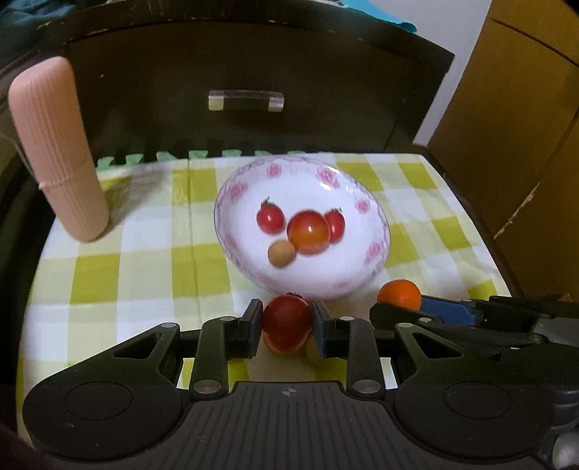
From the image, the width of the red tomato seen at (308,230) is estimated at 3.8 cm.
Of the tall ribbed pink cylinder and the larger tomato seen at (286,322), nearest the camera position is the larger tomato.
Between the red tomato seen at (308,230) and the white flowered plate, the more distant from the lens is the white flowered plate.
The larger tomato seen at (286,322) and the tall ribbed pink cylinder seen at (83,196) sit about 20.9 cm from each other.
